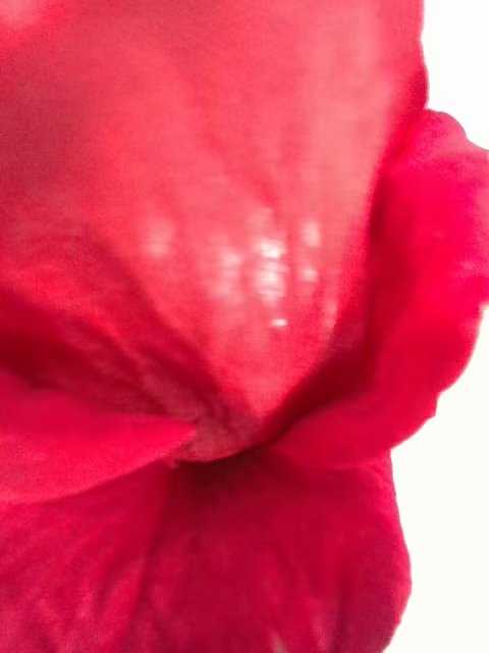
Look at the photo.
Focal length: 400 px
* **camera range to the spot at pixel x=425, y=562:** 32.1cm
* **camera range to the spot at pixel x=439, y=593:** 32.8cm
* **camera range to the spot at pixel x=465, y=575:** 32.8cm
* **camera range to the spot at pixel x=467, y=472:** 31.3cm
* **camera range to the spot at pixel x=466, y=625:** 33.5cm
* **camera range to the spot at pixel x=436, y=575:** 32.5cm
